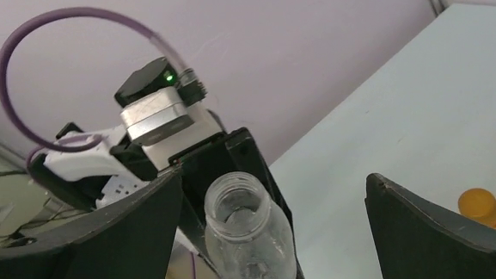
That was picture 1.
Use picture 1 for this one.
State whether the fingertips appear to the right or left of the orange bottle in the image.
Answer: left
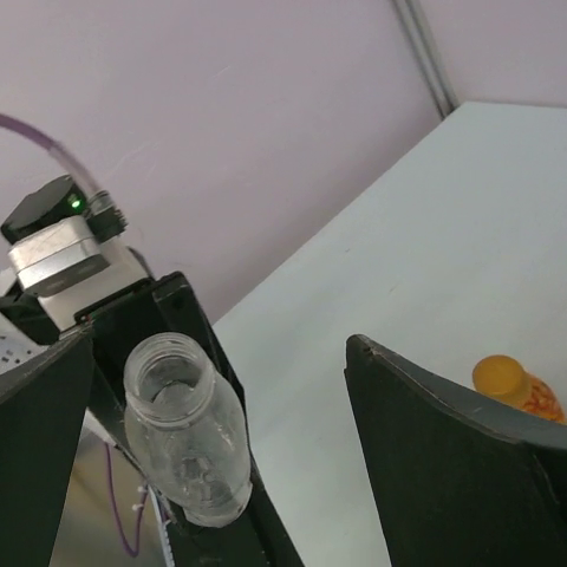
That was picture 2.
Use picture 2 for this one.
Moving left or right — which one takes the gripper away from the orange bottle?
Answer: left
